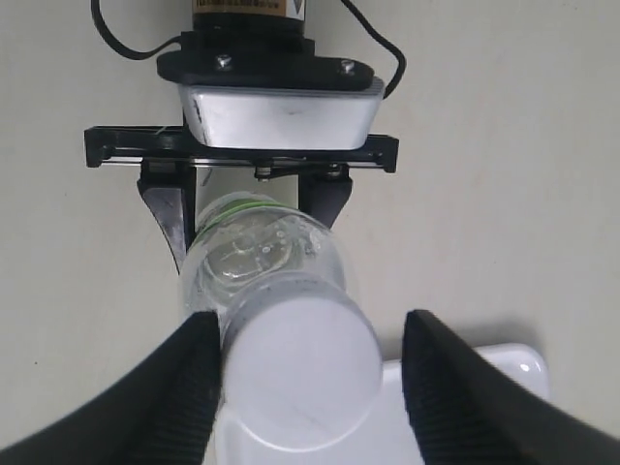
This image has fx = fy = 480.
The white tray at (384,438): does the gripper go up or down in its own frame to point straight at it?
down

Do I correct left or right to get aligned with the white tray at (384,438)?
right

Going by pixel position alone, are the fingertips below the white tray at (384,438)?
no

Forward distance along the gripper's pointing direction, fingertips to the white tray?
~18.2cm

